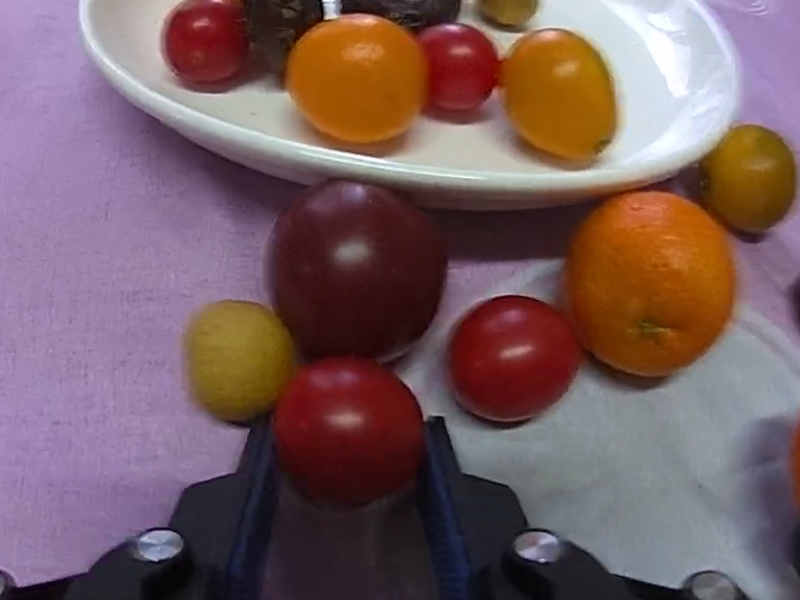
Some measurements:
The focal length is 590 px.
Imagine someone sliding the white plate at (671, 56) over to the small yellow fruit at (240, 354). Right or left, in the image?
(A) right
(B) left
-> B
which direction does the red tomato at (516, 357) need to be dragged to reach the small yellow fruit at (240, 354), right or left?
(A) right
(B) left
-> B
With an aperture of 40 mm, is the gripper too narrow for the small yellow fruit at (240, 354)?
(A) No
(B) Yes
-> A
